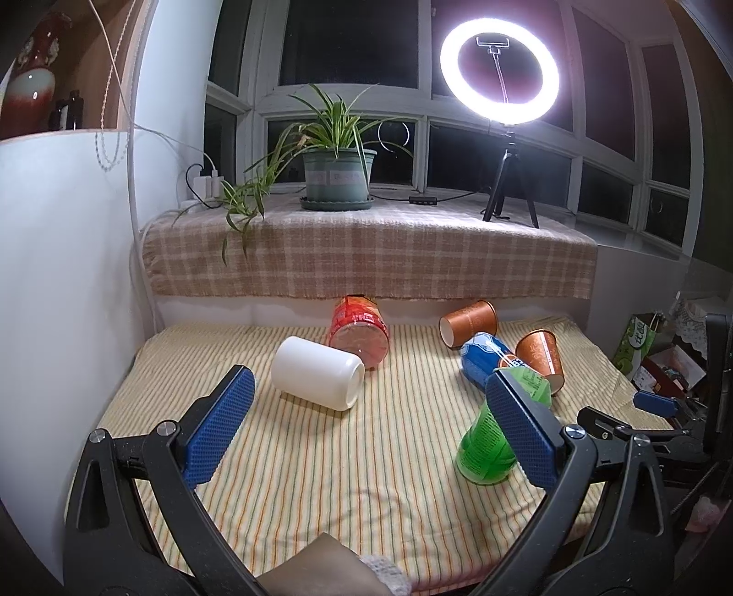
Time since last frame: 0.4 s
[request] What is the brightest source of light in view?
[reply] A glowing white ring light
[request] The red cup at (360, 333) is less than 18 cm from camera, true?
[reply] No.
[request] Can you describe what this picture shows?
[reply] A two-fingered gripper with blue pads reaches over a striped cloth scattered with cups and other containers, with a potted plant and a ring light by the windows behind.
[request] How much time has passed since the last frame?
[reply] It has been 0.4 seconds since the last frame.
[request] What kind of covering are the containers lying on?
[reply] They are on a pale cloth with thin coloured stripes.
